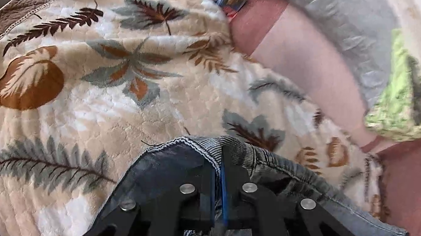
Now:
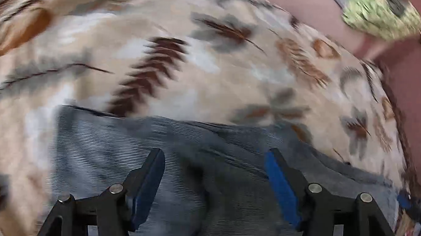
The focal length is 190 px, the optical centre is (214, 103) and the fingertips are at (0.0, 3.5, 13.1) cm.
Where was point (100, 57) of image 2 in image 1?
[117, 169]
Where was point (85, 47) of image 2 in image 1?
[100, 149]
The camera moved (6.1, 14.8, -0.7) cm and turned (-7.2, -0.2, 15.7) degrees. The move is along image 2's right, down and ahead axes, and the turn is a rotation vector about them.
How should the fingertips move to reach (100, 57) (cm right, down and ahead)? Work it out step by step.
In image 1: (117, 169)
Lens distortion: too large to triangulate
Estimated depth ≈ 22.1 cm
Right of the camera ≈ -15.7 cm
Down from the camera ≈ -6.3 cm
From the fingertips = (right, down, depth) − fingertips = (-15.7, -6.3, 22.1) − (0.0, 3.5, 13.1) = (-15.7, -9.8, 9.0) cm
If I closed now, would that point be between the fingertips? no
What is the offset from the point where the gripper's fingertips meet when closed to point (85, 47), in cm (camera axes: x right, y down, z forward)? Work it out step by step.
In image 1: (100, 149)
Lens distortion: too large to triangulate
Estimated depth ≈ 21.7 cm
Right of the camera ≈ -18.4 cm
Down from the camera ≈ -8.0 cm
From the fingertips = (right, down, depth) − fingertips = (-18.4, -8.0, 21.7) − (0.0, 3.5, 13.1) = (-18.4, -11.5, 8.6) cm
If I closed now, would that point be between the fingertips? no
